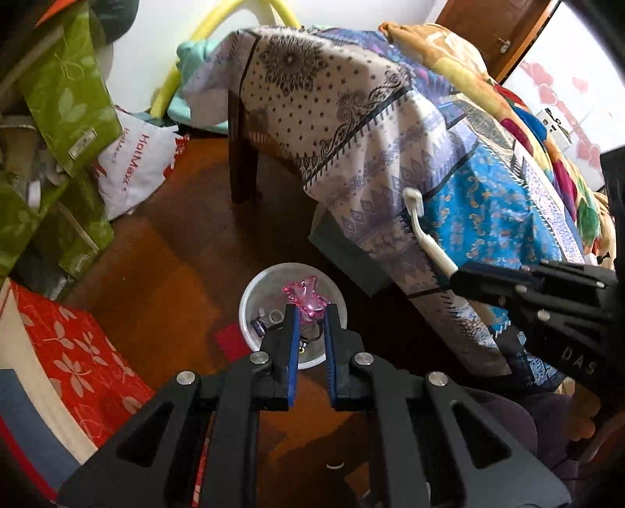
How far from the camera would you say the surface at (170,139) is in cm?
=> 57.0 cm
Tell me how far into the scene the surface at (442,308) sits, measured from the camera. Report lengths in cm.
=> 30.1 cm
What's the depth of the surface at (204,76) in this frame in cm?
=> 28.8 cm
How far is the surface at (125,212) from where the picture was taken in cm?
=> 55.2 cm
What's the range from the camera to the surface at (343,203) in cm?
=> 29.5 cm
